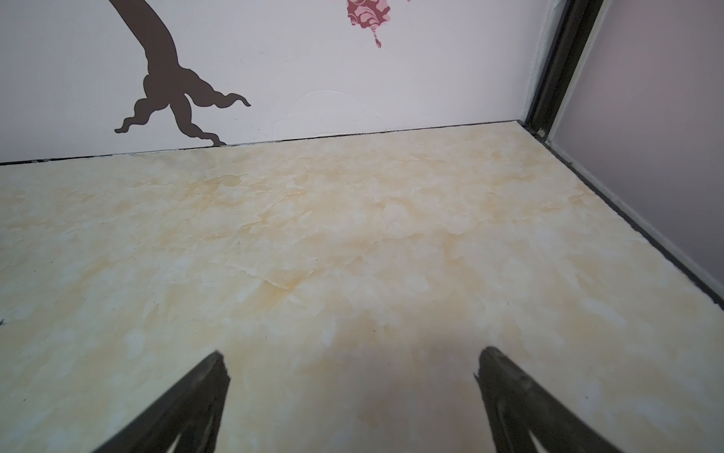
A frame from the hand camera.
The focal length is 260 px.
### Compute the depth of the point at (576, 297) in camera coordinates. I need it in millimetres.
~207 mm.

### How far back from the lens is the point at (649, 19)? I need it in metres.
~0.29 m.

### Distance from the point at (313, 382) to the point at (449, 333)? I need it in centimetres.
~10 cm.

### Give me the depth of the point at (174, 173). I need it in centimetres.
~37 cm.

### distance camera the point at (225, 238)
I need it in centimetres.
~27 cm.

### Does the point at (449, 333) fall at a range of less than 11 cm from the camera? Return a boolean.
False

